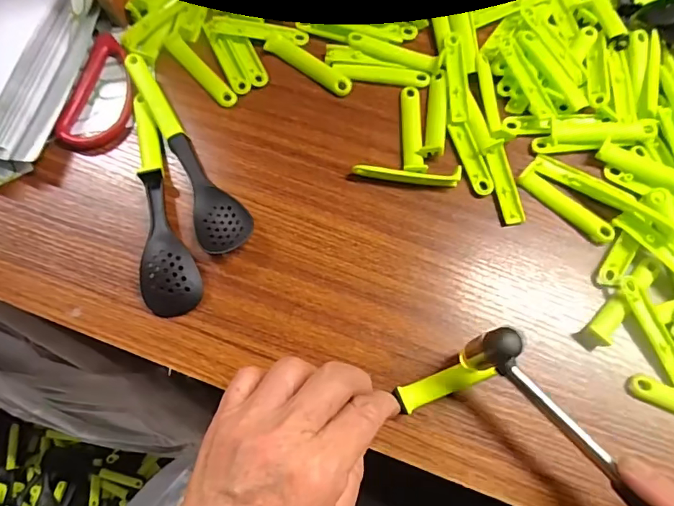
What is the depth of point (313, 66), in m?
0.372
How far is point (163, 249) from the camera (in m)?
0.333
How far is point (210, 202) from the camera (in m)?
0.345
